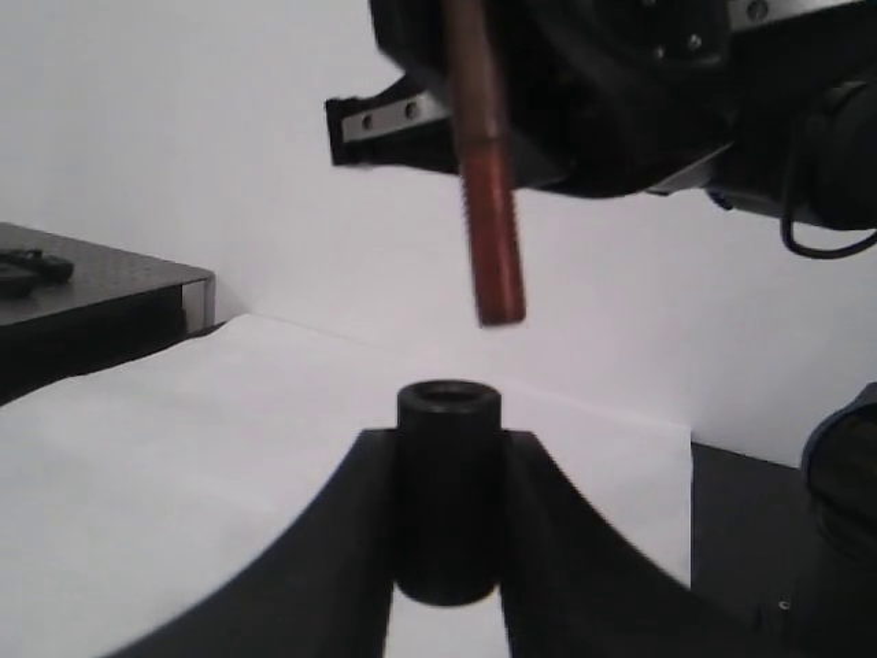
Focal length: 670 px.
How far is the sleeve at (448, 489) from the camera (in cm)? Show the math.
True span ≈ 3.6 cm
Edge pixels: (448, 380), (448, 606)
Span in pixels = 606 − 380 = 226 px
Depth = focal length × true span / span in pixels = 670 × 3.6 / 226 = 10.7 cm
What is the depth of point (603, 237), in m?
0.76
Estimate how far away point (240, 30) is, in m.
0.82
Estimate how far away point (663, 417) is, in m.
0.78
